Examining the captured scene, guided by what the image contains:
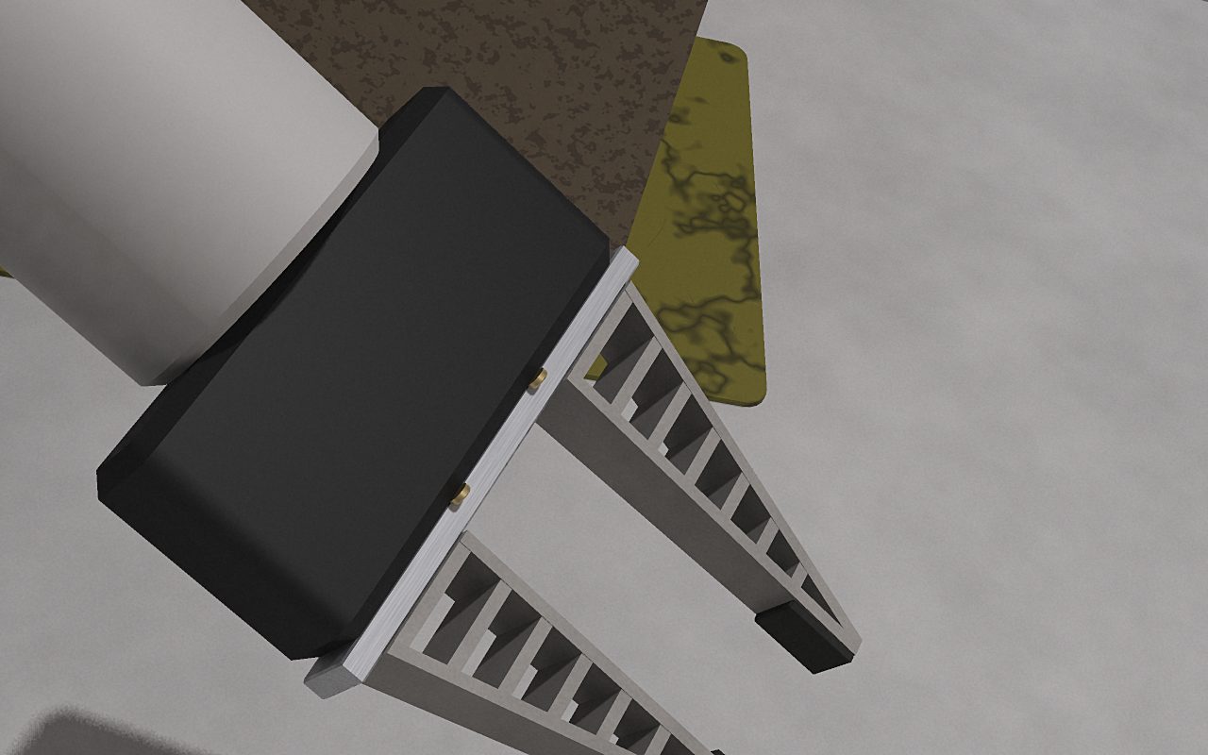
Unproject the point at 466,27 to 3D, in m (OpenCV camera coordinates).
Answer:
(-0.041, -0.105, 0.589)

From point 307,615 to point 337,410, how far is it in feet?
0.133

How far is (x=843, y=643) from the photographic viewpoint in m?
0.438

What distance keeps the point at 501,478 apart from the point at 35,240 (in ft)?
0.945

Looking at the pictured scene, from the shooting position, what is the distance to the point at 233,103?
361mm

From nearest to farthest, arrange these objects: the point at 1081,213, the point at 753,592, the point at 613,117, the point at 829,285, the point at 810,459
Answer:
the point at 753,592 < the point at 613,117 < the point at 810,459 < the point at 829,285 < the point at 1081,213

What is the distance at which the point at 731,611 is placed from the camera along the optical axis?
61.9 cm

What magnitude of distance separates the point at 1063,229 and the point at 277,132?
0.497m

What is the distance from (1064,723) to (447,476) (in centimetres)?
30.6

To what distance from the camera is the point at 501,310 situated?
407mm

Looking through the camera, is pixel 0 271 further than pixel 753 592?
Yes

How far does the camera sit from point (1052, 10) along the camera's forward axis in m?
0.906

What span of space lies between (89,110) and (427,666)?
4.75 inches

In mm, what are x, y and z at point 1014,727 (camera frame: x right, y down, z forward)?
(129, 110, 614)

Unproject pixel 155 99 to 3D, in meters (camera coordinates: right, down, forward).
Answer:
(-0.081, -0.050, 0.354)

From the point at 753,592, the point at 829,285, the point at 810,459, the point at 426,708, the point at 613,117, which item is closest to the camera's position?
the point at 426,708

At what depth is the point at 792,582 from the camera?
43.4 centimetres

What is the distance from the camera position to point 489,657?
40.0cm

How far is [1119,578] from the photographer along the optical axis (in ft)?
2.195

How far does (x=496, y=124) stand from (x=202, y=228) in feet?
0.868

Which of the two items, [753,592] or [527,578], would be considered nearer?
[753,592]

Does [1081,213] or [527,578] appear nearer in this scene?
[527,578]

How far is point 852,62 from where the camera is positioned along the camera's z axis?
840 millimetres
